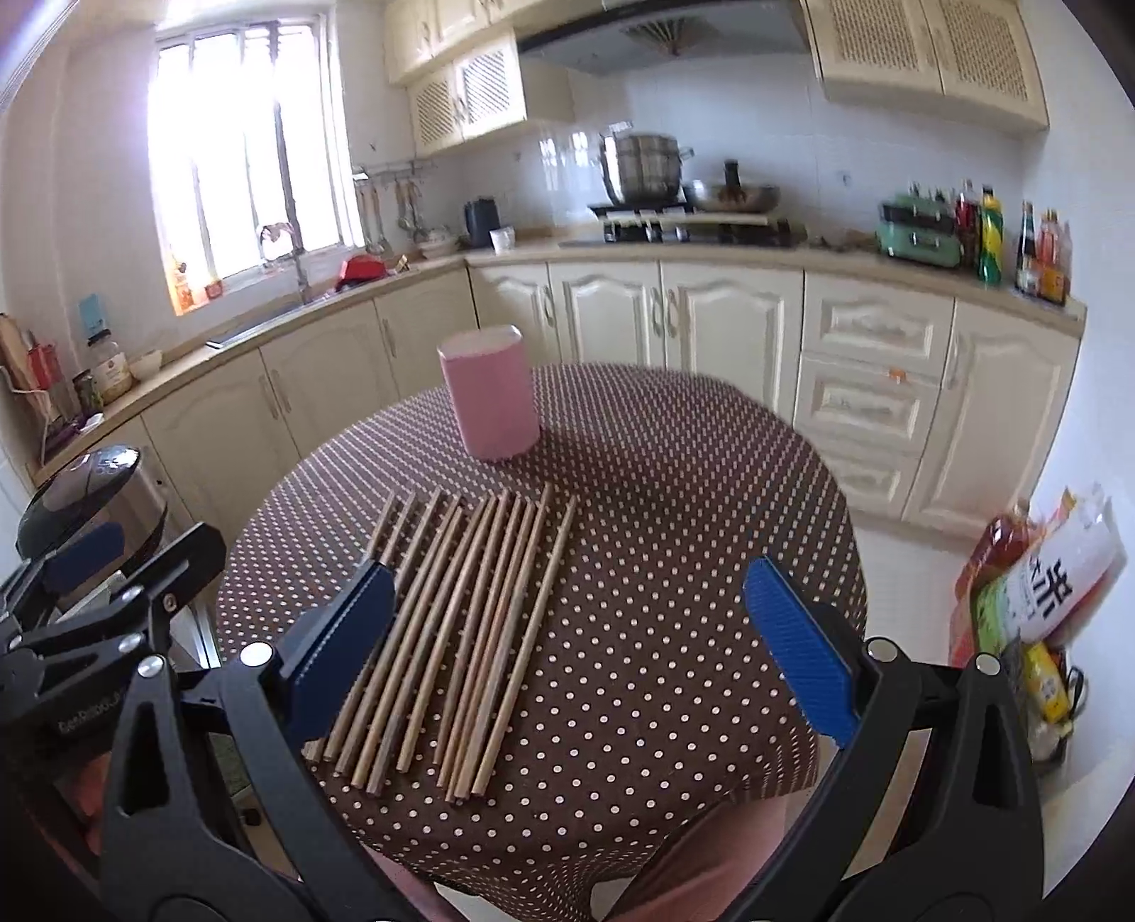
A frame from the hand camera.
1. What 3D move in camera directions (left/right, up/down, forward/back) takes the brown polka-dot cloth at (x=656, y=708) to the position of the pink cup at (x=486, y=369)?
left: 11.9 cm, up: 20.0 cm, forward: 19.4 cm
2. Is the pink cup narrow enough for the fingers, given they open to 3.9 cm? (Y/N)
N
